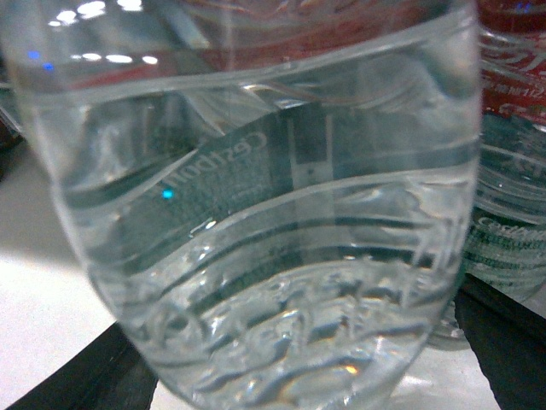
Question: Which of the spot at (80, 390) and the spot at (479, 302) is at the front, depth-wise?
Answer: the spot at (80, 390)

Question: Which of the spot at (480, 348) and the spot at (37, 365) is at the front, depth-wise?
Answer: the spot at (480, 348)

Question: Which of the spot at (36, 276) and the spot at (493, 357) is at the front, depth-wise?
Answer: the spot at (493, 357)

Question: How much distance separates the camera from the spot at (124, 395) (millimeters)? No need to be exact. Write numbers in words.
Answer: seventy-four millimetres

